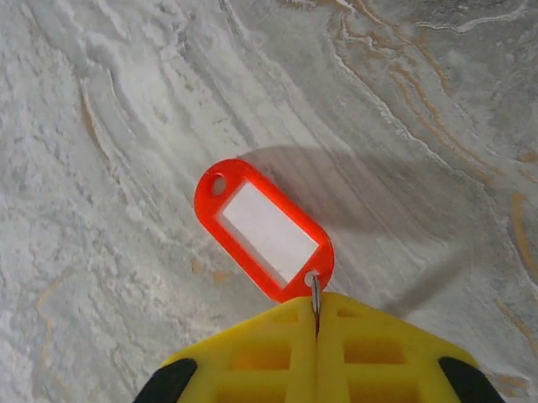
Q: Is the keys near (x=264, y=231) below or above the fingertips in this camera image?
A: above
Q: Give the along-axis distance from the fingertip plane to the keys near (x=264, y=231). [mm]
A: 25 mm
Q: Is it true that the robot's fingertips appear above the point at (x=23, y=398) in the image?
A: yes
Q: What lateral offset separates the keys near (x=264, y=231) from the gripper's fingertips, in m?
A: left 0.015 m
